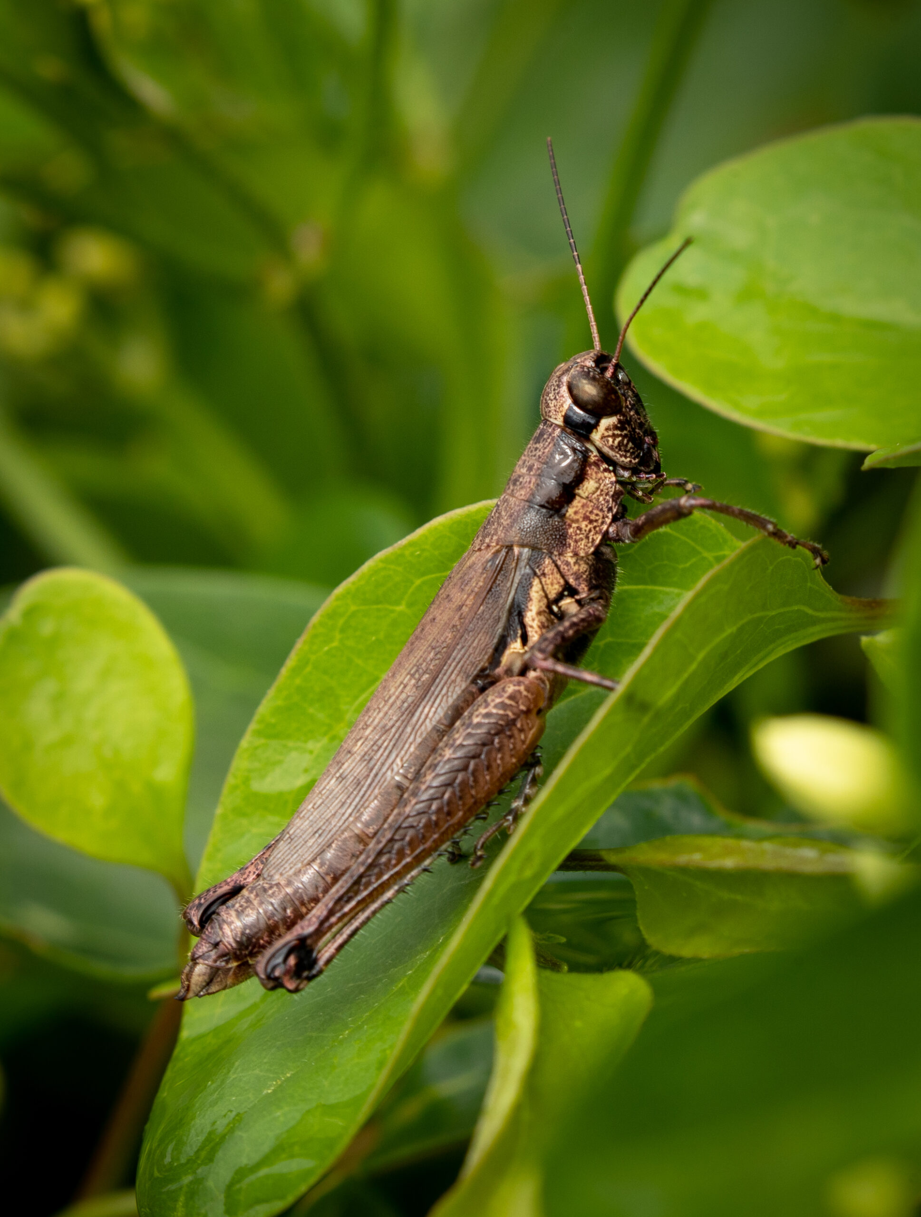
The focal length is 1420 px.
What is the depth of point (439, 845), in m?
0.051
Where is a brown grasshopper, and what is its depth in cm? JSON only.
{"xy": [459, 681], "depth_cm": 5.6}
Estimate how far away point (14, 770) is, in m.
0.049
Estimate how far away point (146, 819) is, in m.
0.050
